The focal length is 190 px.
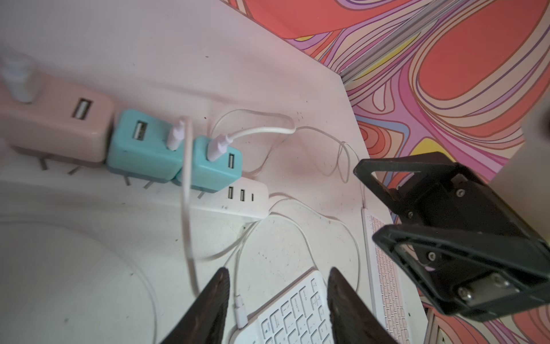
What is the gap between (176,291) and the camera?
0.158m

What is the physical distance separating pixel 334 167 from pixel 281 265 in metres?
0.239

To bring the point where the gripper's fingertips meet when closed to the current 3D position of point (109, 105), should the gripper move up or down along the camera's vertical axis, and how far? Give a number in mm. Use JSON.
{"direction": "up", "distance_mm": 84}

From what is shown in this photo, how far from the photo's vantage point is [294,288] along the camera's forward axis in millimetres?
238

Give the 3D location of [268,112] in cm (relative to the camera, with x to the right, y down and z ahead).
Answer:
(-1.2, -8.9, 31.9)

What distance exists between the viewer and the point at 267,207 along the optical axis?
0.740 feet

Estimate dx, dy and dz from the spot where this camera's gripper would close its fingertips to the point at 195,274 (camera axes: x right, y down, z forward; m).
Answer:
(-0.072, 0.038, 0.076)

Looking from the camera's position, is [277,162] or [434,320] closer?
[277,162]

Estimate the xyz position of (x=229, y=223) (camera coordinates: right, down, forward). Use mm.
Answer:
(-51, 56, 210)

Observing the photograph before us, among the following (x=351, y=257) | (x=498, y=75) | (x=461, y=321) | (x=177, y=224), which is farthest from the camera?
(x=461, y=321)

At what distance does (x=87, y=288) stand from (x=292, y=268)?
196 mm

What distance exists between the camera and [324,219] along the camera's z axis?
0.329 m

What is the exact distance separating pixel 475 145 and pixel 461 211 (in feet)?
1.565

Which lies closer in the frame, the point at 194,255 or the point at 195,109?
the point at 194,255

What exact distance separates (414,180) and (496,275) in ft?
0.273

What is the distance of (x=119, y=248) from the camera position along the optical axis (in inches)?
5.65

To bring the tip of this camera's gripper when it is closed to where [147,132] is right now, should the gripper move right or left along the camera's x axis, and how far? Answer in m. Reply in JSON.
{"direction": "left", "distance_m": 0.078}

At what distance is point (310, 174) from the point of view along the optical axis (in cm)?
34.4

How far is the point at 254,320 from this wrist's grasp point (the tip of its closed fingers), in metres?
0.134

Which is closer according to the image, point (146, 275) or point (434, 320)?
point (146, 275)

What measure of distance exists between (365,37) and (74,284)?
73.0cm

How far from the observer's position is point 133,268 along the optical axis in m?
0.145

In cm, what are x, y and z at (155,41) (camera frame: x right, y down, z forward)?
(-13.7, -13.6, 21.8)

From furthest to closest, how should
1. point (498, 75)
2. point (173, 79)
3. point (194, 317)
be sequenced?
point (498, 75), point (173, 79), point (194, 317)

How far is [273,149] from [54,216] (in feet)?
0.751

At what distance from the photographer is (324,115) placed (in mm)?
460

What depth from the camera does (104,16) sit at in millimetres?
188
